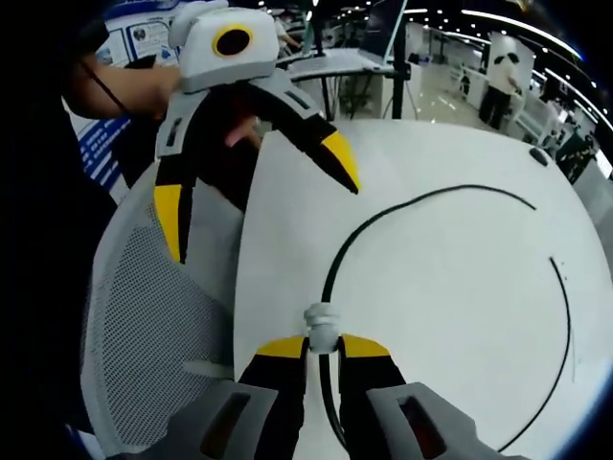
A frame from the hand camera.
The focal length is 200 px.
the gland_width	1.9 cm
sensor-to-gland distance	11.5 cm
